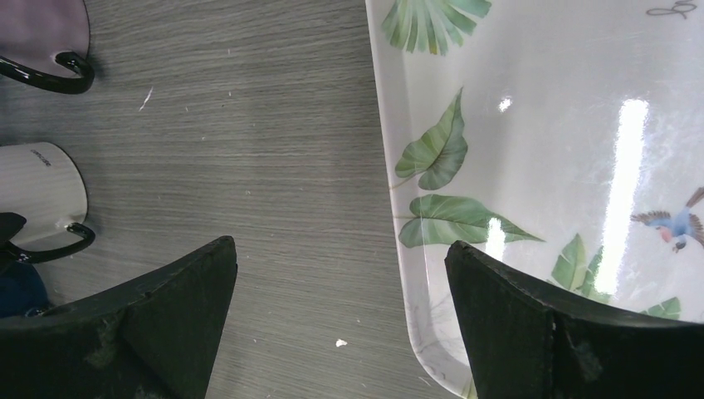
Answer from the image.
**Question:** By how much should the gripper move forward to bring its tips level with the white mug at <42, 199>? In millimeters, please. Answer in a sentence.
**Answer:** The white mug at <42, 199> lies ahead of the gripper tips, along the gripper axis, by 120 millimeters.

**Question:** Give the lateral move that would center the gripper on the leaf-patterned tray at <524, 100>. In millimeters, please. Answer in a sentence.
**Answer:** Compared with the fingertips, the leaf-patterned tray at <524, 100> sits off to the side by 89 millimeters right.

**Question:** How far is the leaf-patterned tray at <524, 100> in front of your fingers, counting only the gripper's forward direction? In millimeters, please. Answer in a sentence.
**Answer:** Counting only the direction the gripper points, the leaf-patterned tray at <524, 100> is ahead of the jaw tips by 68 millimeters.

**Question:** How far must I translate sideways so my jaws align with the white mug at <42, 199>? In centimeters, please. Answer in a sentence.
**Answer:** The sideways correction needed to align the end effector with the white mug at <42, 199> is 26.1 centimeters left.

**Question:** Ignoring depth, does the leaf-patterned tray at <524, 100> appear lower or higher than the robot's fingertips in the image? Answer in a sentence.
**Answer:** The leaf-patterned tray at <524, 100> is higher in the image.

